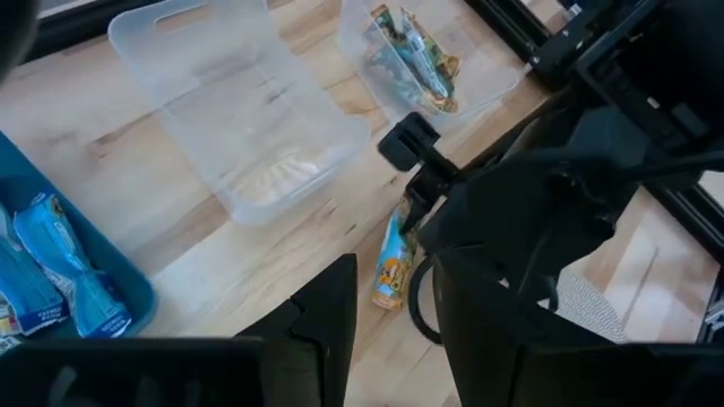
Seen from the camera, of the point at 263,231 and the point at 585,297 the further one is the point at 585,297.
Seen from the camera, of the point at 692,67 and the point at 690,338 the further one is the point at 690,338.
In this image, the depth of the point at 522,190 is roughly 17.2 cm.
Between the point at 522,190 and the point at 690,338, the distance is 50.0 cm.
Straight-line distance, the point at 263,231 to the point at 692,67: 31.6 cm.
